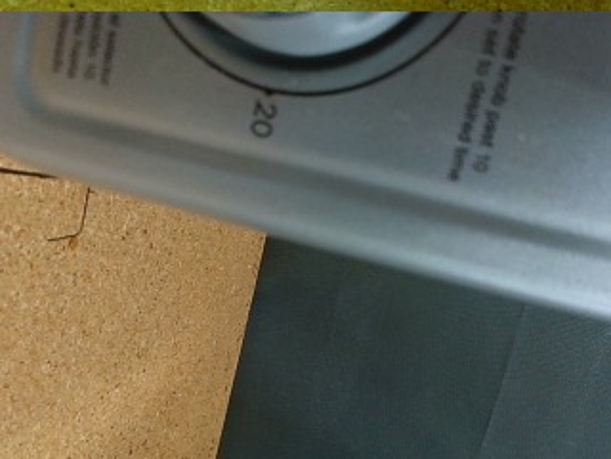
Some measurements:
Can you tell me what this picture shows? It shows a close-up of a silvery appliance panel with part of a timer knob and printed text, above a speckled tan surface and a dark, smooth-looking surface.
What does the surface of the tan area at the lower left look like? It is covered in fine, darker speckles, with a few thin black lines near the top.
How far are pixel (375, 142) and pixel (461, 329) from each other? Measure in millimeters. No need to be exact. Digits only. 369
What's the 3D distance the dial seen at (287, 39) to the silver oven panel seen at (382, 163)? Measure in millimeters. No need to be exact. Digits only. 18
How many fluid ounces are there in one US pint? There are 16 US fluid ounces in one US pint.
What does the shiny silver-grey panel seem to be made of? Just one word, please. Metal
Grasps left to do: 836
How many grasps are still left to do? 836 grasps
